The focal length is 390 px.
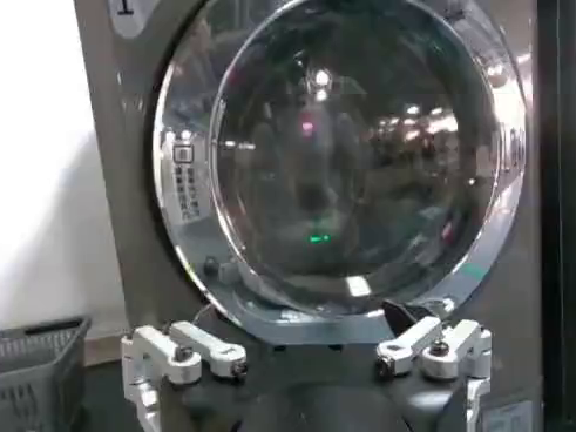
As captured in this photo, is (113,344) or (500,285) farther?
(113,344)

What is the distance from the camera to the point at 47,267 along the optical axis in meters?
1.200

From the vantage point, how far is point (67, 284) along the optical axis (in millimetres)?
1224

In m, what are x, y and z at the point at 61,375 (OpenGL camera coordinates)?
(-0.500, -0.351, -0.838)

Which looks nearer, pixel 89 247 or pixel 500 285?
pixel 500 285

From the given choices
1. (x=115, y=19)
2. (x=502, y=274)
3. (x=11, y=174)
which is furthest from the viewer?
(x=11, y=174)

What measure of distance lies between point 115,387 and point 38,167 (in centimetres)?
68.8

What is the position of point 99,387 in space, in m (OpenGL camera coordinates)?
(-0.532, -0.484, -1.072)

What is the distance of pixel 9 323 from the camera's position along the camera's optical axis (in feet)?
3.918

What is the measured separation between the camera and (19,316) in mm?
1199

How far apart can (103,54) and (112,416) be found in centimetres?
85.6

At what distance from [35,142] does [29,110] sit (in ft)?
0.301

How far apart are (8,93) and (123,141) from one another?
0.800 m

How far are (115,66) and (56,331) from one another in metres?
0.829

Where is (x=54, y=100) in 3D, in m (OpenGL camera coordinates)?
(-0.694, 0.343, -1.130)

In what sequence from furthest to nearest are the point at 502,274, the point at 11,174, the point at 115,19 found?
the point at 11,174, the point at 502,274, the point at 115,19

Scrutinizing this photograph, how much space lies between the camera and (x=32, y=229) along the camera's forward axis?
117.0 cm

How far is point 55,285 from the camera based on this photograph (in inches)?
47.82

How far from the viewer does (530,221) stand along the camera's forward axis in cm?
75.4

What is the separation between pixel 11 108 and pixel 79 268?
1.683ft

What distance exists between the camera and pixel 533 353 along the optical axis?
31.71 inches

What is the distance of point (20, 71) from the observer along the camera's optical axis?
1093 mm

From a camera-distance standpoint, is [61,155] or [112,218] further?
[61,155]
